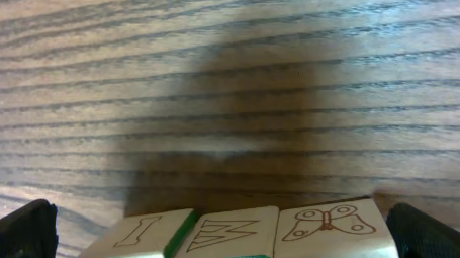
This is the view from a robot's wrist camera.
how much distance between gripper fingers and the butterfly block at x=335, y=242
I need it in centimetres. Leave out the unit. 3.0
